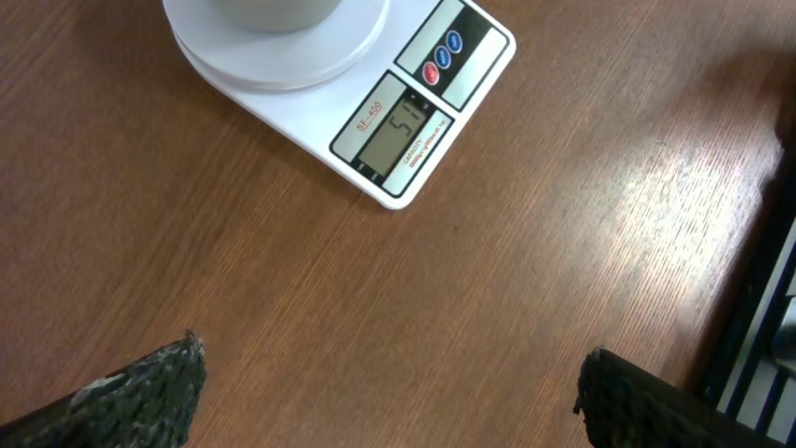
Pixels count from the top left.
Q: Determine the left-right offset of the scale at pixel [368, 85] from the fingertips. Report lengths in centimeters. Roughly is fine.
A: 2 cm left
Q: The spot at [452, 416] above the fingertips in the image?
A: no
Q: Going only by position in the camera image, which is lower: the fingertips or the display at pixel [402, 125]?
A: the fingertips
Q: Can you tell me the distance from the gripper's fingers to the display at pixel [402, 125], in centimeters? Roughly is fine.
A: 20 cm
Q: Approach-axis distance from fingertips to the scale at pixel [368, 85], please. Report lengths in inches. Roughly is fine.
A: 8 in
